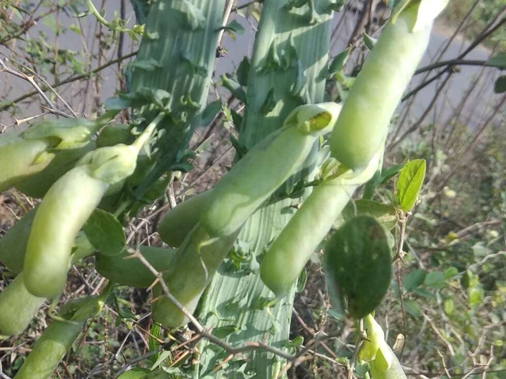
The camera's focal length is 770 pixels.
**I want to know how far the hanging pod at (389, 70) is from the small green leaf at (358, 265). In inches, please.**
About 1.5 in

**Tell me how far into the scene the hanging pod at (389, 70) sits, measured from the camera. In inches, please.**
About 5.6 in

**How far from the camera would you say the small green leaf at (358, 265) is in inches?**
About 5.2 in

